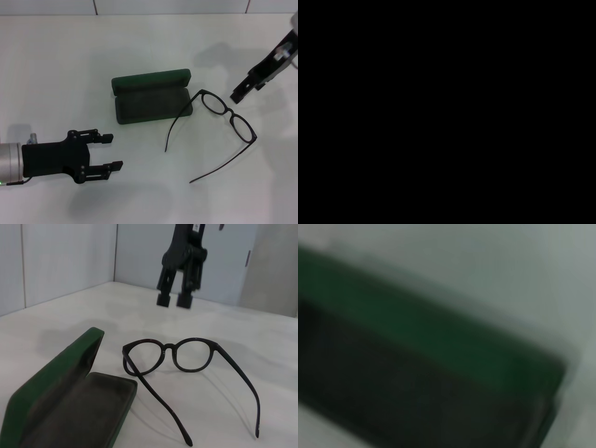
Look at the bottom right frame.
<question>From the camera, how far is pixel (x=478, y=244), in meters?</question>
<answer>~0.358 m</answer>
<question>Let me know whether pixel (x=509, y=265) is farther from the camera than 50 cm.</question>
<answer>no</answer>
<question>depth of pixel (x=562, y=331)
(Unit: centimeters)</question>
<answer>~32.4 cm</answer>
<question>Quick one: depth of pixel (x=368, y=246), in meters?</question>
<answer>~0.381 m</answer>
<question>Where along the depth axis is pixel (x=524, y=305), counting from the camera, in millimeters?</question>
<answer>~336 mm</answer>
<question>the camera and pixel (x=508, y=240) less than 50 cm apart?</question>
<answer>yes</answer>
